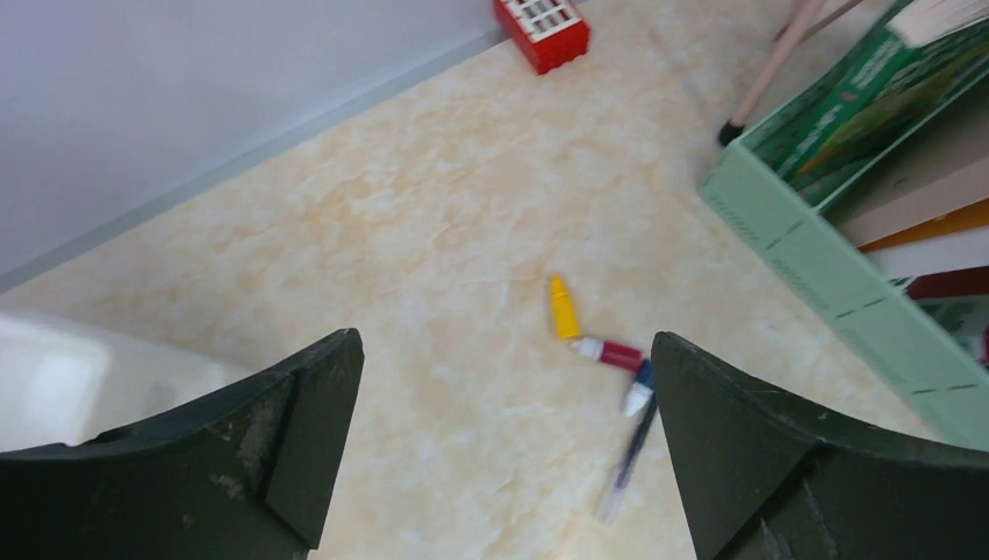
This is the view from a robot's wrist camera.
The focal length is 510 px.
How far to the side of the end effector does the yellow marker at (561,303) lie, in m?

right: 0.051 meters

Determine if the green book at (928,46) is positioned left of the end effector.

no

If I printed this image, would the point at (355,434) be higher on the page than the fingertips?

no

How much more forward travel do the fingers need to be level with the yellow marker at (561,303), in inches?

~7.5 inches

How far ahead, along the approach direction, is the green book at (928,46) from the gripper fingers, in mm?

~214 millimeters

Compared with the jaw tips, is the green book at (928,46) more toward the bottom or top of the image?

top

